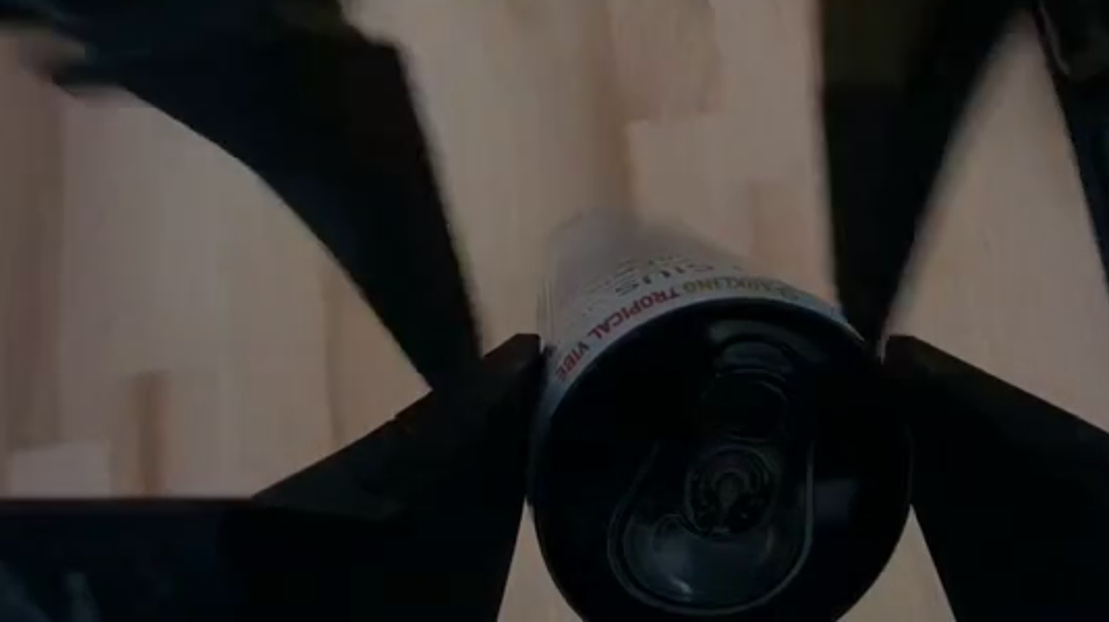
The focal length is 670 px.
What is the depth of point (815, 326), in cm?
9.3
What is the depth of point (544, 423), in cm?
9.1
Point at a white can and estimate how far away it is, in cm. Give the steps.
Position in the image: (699, 426)
Edges: (533, 417), (892, 417)
Size in pixels = 892 - 533 = 359 px
Actual size ≈ 5.1 cm
Distance = focal length * actual size / size in pixels = 670 * 5.1 / 359 = 9.5 cm
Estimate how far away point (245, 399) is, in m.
0.280
